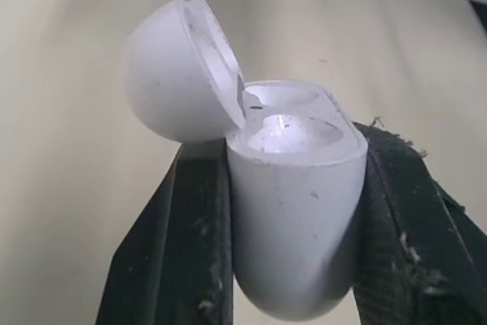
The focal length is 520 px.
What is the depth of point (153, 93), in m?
0.078
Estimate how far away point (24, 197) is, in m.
0.177
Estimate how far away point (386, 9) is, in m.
0.368
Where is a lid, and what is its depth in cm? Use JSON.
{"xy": [183, 70], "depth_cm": 7.5}
